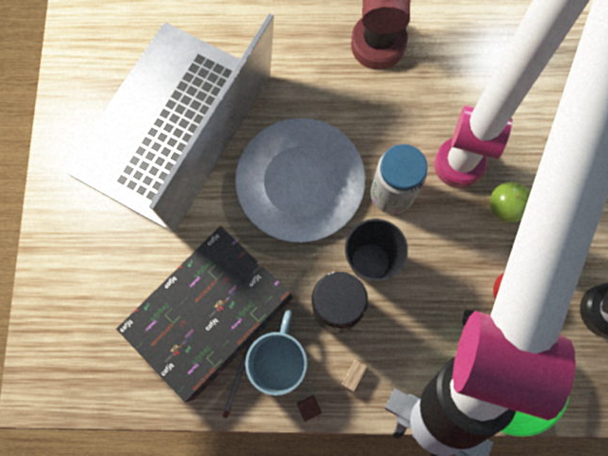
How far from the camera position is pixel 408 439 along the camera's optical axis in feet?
5.313

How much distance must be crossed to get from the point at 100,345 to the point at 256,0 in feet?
2.129

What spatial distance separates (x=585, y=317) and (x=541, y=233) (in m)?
0.582

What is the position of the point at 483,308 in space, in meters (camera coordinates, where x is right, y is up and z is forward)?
(0.279, -0.125, 0.913)

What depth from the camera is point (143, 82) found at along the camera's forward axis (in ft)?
3.292

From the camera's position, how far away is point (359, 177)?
3.121 feet

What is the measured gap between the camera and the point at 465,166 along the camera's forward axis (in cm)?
90.1

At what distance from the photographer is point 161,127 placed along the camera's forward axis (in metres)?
0.984

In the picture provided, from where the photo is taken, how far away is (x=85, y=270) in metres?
0.945

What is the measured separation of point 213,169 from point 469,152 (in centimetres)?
41.1

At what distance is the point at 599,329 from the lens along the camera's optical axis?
2.851 feet

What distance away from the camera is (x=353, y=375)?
874 millimetres

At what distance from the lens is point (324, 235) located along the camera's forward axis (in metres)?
0.930

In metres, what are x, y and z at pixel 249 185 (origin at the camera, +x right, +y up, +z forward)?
(-0.089, 0.069, 0.956)

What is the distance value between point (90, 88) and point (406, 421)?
2.537ft

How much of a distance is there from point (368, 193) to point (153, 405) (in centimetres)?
47.4

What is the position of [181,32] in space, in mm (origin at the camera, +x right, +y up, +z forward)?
(-213, 341, 1022)
